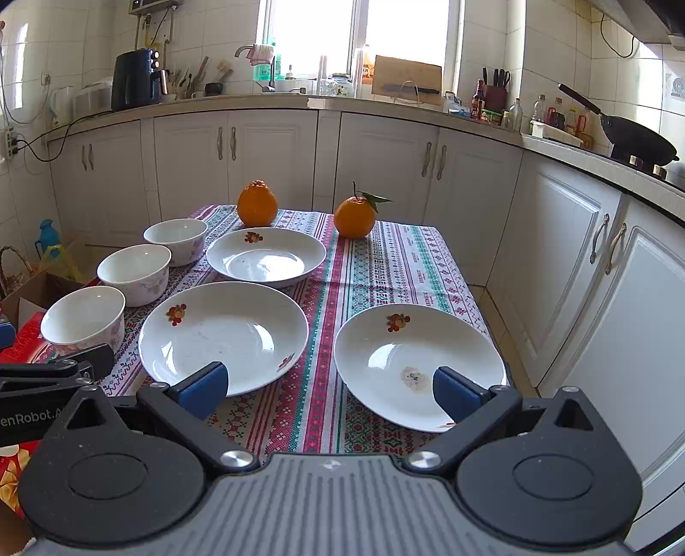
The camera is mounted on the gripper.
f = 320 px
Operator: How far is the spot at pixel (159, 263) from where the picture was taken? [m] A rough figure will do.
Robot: Somewhere near 0.41 metres.
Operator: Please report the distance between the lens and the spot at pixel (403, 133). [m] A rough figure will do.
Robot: Around 1.08 metres.
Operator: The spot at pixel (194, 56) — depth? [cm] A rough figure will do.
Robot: Somewhere near 129 centimetres.
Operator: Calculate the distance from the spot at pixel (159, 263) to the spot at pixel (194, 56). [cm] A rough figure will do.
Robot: Around 164 centimetres, point to point.
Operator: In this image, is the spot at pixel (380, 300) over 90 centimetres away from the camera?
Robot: No
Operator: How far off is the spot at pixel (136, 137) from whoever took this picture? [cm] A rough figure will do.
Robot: Roughly 113 centimetres from the viewpoint.
